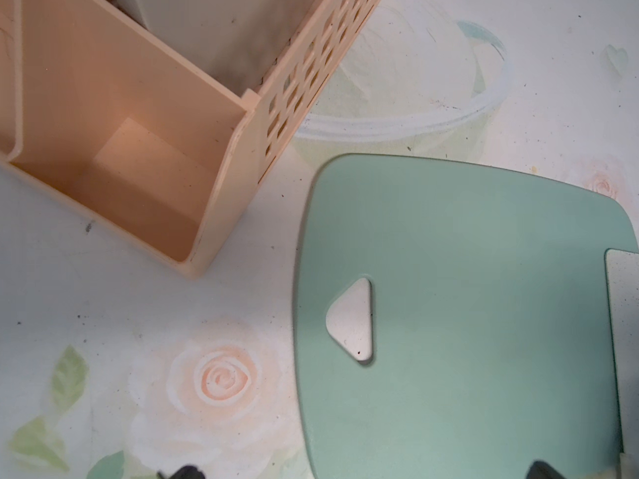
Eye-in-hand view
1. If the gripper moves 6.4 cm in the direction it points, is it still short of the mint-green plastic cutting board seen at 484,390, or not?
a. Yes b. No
a.
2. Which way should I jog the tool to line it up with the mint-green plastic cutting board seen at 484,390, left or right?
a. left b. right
b.
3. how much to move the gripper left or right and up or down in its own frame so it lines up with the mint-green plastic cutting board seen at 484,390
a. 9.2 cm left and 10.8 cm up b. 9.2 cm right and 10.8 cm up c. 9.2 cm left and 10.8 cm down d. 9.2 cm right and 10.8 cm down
d.
